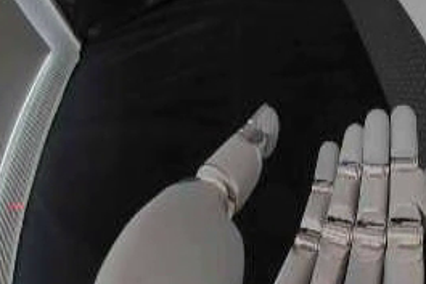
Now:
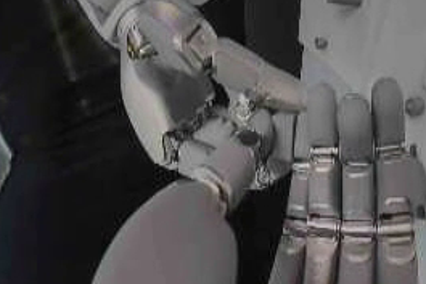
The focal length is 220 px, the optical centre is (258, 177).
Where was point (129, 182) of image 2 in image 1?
[193, 56]
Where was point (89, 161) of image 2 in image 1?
[153, 42]
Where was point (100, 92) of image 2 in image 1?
out of view
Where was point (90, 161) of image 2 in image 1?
[155, 42]
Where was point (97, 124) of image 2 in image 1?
[161, 11]
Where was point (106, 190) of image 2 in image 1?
[171, 64]
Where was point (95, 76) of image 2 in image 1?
out of view
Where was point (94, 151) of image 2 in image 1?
[158, 34]
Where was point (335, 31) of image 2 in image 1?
out of view
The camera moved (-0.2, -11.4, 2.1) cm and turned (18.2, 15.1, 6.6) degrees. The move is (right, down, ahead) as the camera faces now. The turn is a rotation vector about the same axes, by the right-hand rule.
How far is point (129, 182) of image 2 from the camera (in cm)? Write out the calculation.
In image 1: (193, 56)
Lens distortion: too large to triangulate
Depth by eye ≈ 86.0 cm
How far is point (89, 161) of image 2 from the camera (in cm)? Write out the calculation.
In image 1: (153, 42)
Lens distortion: too large to triangulate
Depth by eye ≈ 93.1 cm
